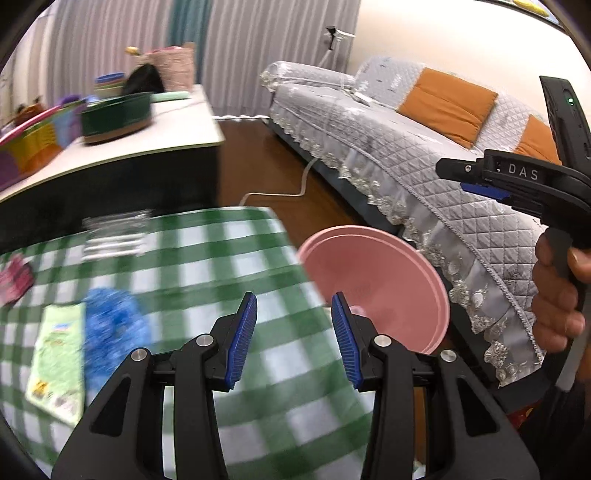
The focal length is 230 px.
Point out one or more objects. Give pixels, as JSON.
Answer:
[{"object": "green packet", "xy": [59, 362]}, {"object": "clear plastic wrapper", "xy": [115, 233]}]

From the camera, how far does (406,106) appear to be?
100.4 centimetres

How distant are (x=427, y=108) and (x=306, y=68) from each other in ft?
3.014

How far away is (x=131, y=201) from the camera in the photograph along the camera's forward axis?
236mm

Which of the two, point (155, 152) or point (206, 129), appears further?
point (206, 129)

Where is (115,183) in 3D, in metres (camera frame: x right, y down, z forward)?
(-0.224, -0.071, 0.211)

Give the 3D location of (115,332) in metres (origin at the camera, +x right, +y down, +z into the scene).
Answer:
(-0.155, 0.079, 0.137)

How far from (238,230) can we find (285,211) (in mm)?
591

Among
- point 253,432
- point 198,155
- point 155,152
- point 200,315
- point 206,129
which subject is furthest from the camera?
point 206,129

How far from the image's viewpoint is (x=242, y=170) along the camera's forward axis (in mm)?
1077

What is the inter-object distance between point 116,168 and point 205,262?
0.165 metres

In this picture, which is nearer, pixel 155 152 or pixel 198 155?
pixel 155 152

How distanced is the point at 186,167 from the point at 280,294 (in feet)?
0.620

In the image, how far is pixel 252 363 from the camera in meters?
0.166

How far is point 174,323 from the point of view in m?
0.175

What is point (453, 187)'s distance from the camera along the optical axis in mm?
450

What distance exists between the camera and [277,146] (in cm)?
139.9

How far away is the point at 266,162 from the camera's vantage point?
1.178 meters
